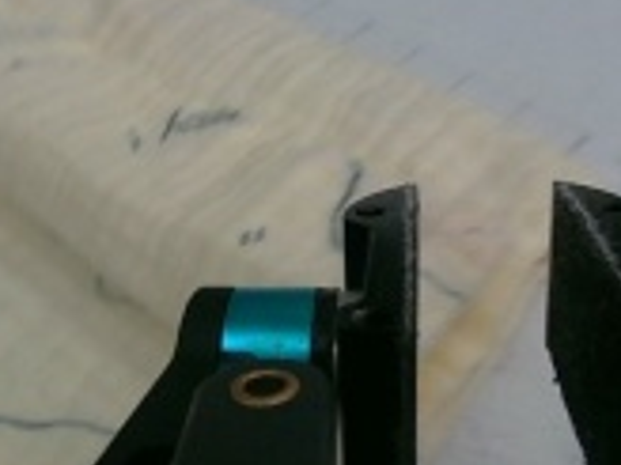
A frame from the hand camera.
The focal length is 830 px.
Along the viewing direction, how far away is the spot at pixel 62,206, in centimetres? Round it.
21 cm.
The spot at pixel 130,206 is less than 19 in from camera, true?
Yep.
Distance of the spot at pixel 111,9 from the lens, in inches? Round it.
11 in.
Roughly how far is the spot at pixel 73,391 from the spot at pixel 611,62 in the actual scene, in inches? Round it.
6 in.
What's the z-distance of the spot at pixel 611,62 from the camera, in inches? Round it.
9 in.
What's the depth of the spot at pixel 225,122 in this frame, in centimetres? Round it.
23 cm.
